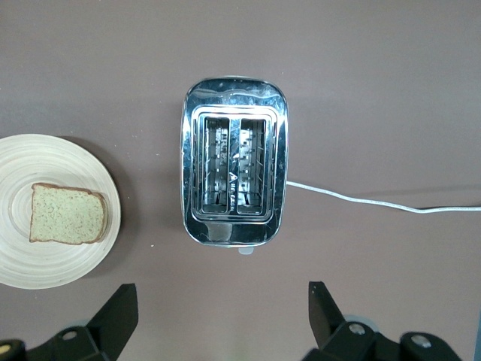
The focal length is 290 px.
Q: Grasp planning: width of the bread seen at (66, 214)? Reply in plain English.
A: I'd put it at 15.3 centimeters.
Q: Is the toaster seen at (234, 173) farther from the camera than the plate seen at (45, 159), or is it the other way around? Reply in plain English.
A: My answer is the plate.
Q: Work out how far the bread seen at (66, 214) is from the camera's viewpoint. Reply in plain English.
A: Estimated at 57.7 centimeters.
